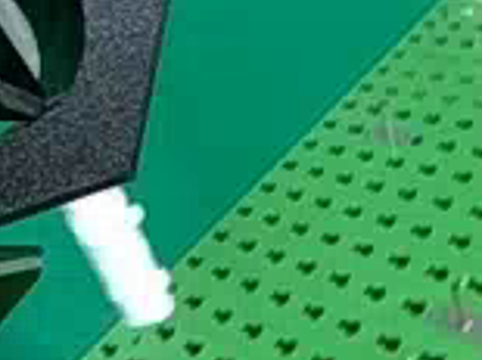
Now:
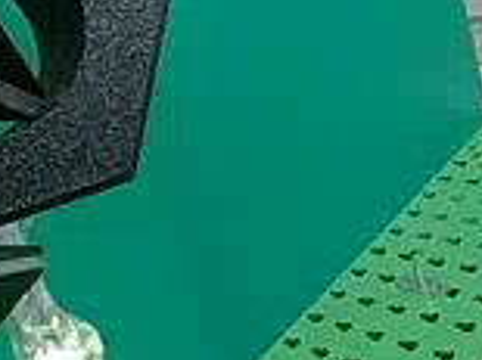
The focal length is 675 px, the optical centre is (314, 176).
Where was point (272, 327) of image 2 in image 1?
[249, 174]
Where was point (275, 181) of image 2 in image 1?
[250, 35]
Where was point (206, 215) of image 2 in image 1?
[186, 66]
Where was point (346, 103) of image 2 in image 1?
out of view
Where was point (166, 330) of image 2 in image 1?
[151, 172]
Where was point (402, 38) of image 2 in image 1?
out of view
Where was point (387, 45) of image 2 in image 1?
out of view
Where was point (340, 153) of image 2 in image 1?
[313, 10]
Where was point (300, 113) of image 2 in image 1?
out of view
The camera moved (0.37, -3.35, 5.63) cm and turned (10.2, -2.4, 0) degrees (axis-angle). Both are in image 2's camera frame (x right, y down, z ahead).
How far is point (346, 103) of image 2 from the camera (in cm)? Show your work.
In image 1: out of view, so can't triangulate
Depth by eye ≈ 95.3 cm
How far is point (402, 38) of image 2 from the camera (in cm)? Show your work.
In image 1: out of view, so can't triangulate
Depth by eye ≈ 103.7 cm
